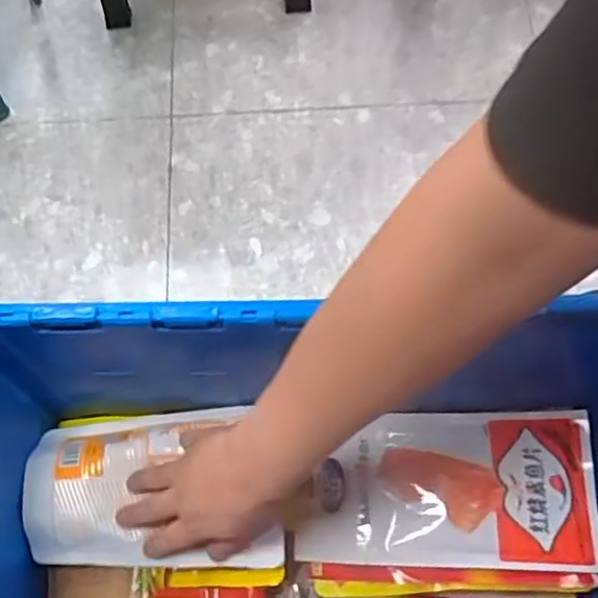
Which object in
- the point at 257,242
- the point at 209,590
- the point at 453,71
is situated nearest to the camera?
the point at 209,590

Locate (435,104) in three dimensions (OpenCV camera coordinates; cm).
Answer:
(27.0, -39.0, 146.7)

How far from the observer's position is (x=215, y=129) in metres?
1.42

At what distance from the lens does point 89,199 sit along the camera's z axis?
137.6 cm

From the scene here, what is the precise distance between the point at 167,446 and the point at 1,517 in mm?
169

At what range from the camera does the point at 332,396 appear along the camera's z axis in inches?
16.51

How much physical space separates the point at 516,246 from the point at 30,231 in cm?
119.3

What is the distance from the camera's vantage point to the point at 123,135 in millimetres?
1421

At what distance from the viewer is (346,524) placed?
0.64 meters

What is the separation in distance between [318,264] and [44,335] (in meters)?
0.84

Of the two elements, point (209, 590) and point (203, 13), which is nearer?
point (209, 590)

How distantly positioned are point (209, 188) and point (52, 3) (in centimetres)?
57.1

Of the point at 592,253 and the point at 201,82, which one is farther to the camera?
the point at 201,82

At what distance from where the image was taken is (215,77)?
4.783ft

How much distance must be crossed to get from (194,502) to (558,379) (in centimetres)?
35.7

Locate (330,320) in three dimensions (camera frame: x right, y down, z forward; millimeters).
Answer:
(18, 14, 414)

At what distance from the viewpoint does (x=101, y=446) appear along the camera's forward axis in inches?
24.60

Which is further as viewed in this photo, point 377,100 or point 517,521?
point 377,100

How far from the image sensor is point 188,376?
60.8cm

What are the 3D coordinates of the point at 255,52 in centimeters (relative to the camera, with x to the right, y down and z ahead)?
(-9.8, -51.8, 148.6)

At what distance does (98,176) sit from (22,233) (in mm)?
198

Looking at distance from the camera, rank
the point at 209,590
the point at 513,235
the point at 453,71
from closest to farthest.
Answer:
1. the point at 513,235
2. the point at 209,590
3. the point at 453,71

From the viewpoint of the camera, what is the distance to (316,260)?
1.30 metres
